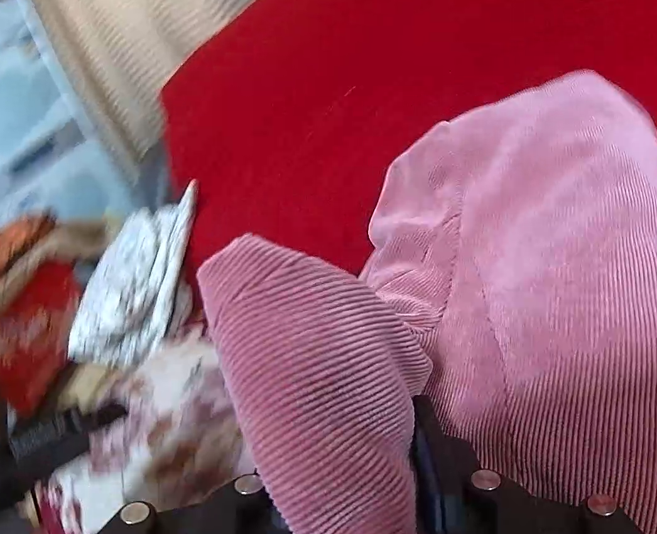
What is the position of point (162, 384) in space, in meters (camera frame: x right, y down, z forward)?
(-0.219, 0.146, 0.455)

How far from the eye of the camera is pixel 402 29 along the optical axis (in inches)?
16.43

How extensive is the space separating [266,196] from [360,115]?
0.183 metres

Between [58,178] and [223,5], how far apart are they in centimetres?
68.4

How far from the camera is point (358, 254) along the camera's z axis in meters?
0.448

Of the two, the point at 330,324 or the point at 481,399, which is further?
the point at 481,399

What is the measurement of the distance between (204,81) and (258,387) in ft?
2.474

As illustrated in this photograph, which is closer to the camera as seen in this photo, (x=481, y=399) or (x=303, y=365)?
(x=303, y=365)

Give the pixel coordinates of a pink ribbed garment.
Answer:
(554,267)

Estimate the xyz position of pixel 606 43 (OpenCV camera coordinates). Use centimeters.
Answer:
(27.5, -24.4, 27.2)

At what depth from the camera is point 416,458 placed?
8.3cm

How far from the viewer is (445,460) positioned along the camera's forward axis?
7.9 cm

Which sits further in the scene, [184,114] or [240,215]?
[184,114]

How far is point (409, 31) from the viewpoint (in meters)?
0.412

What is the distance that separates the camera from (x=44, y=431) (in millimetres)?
140

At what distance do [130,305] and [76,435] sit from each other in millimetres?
459

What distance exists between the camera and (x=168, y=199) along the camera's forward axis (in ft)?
3.102

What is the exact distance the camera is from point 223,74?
25.02 inches
